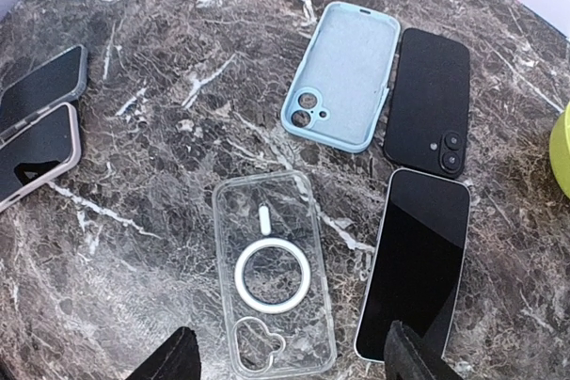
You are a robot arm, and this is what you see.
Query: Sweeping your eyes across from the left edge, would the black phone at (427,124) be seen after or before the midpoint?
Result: after
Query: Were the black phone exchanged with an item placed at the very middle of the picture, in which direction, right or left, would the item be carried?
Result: right
